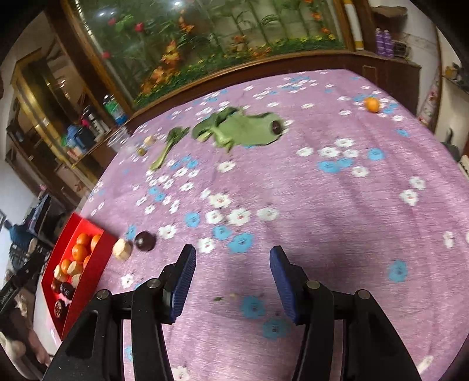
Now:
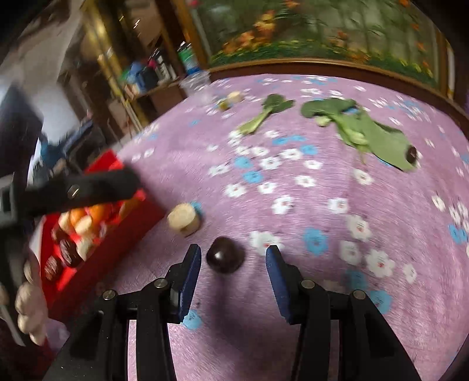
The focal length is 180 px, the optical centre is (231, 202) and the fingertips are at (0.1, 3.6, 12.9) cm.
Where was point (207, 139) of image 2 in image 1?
[134, 182]
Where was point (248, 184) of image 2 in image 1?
[157, 202]
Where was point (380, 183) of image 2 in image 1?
[240, 164]
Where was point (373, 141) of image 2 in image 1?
[238, 135]
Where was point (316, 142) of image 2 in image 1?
[197, 156]
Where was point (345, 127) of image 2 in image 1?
[217, 135]
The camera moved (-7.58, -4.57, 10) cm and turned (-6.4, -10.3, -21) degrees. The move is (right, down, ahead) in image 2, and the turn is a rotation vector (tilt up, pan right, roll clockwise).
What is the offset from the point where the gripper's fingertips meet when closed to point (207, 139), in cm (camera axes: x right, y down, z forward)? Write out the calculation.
Match in image 1: (134, 182)
Lens distortion: too large to triangulate
Depth ≈ 27.4 cm
Right of the camera ≈ -3.8 cm
Down from the camera ≈ -10.0 cm
From the fingertips = (right, down, depth) − fingertips = (-3.8, -10.0, 27.4) − (0.1, 3.6, 12.9) = (-3.9, -13.6, 14.5) cm
Is that point where the fingertips would close? no
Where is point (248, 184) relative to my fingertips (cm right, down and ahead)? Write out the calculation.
Match in image 1: (157, 202)
Lens distortion: too large to triangulate
Depth ≈ 18.7 cm
Right of the camera = (x − centre x) × depth / focal length = (248 − 231) × 18.7 / 180 = 1.8 cm
Down from the camera = (y − centre y) × depth / focal length = (184 − 202) × 18.7 / 180 = -1.9 cm
From the fingertips = (right, down, depth) − fingertips = (1.8, -1.9, 18.7) − (0.1, 3.6, 12.9) = (1.7, -5.5, 5.8) cm
Is that point where the fingertips would close? no
